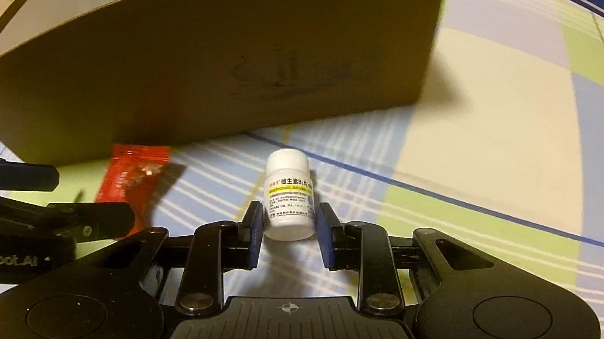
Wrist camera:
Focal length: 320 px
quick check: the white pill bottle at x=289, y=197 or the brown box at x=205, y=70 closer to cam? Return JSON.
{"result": "white pill bottle"}
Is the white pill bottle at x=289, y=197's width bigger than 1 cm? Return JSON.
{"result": true}
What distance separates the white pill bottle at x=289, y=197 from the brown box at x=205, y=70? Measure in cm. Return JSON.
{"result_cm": 8.4}
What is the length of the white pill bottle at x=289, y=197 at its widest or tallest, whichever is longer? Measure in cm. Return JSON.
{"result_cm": 4.4}
